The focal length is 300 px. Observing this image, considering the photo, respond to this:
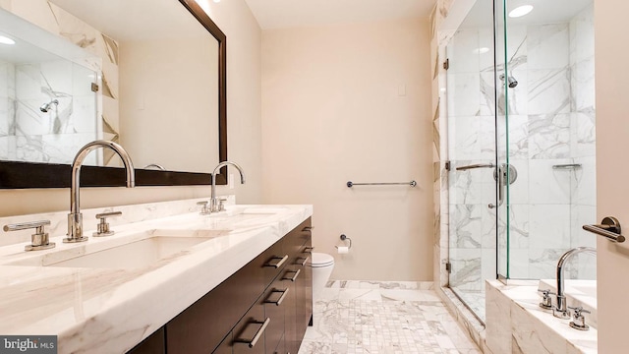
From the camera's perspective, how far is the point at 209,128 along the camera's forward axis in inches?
69.1

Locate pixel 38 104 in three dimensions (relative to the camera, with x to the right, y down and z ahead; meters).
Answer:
(-0.76, -0.20, 0.82)

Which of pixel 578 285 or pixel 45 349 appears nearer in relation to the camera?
pixel 45 349

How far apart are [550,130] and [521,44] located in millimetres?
650

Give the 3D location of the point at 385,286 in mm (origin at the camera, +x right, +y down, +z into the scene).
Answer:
(613, 942, 2566)

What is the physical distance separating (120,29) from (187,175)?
2.22ft

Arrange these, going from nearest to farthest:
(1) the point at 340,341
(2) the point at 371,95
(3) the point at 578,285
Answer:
(3) the point at 578,285 → (1) the point at 340,341 → (2) the point at 371,95

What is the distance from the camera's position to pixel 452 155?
2316 millimetres

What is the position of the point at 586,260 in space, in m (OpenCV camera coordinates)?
(1.73, 0.53, 1.90)

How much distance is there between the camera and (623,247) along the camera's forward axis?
2.27 feet

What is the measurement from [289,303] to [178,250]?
21.8 inches

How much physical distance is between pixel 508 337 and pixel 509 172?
3.06 ft

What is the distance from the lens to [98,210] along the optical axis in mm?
997

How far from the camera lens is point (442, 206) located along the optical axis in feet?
7.73

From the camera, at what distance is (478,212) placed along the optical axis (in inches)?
80.2

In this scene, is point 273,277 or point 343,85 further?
point 343,85

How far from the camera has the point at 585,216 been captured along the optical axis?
201 cm

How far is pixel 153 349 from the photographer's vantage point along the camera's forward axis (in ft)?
1.44

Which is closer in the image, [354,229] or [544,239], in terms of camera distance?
[544,239]

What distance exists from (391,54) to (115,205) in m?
2.35

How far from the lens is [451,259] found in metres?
2.32

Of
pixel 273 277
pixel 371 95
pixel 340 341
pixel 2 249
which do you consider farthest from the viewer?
pixel 371 95

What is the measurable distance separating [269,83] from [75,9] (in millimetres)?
1870
